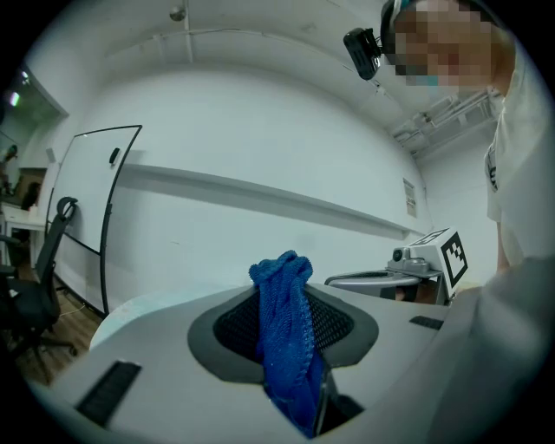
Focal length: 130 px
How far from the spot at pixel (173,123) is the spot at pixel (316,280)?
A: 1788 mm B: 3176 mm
A
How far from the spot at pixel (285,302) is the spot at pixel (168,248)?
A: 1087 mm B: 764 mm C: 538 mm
A
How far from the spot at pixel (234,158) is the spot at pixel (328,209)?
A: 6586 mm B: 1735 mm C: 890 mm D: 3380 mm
C
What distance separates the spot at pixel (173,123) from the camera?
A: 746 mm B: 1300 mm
A
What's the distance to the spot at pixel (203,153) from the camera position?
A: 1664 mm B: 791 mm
B
